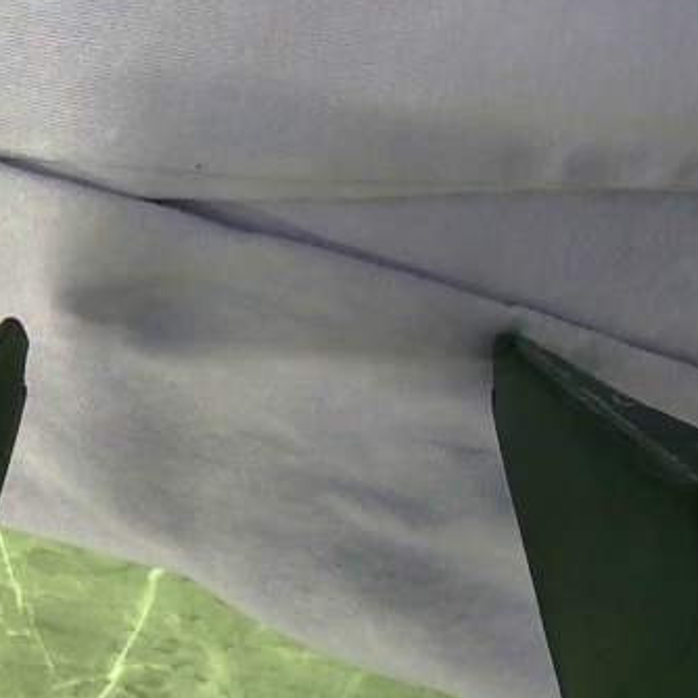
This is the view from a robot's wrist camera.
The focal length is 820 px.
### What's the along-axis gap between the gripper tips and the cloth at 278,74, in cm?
I'd say 3.0 cm.

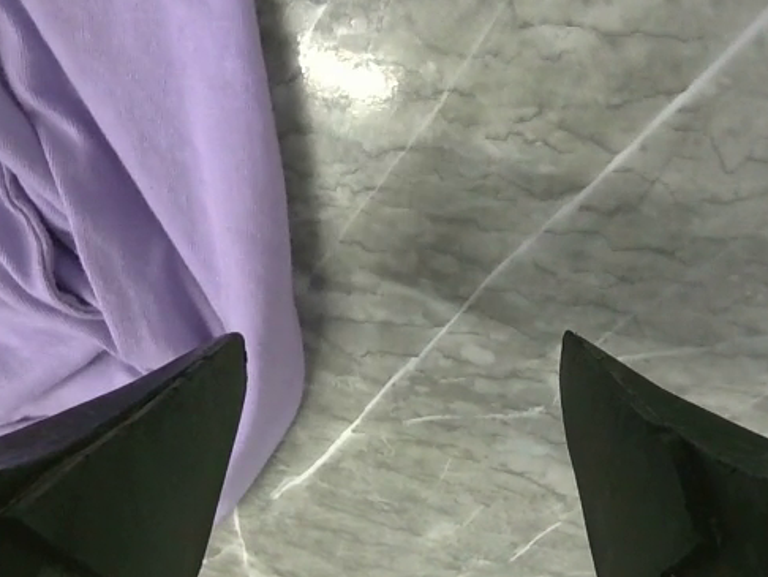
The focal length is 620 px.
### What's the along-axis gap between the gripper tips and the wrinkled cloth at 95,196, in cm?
I'd say 4.3 cm.

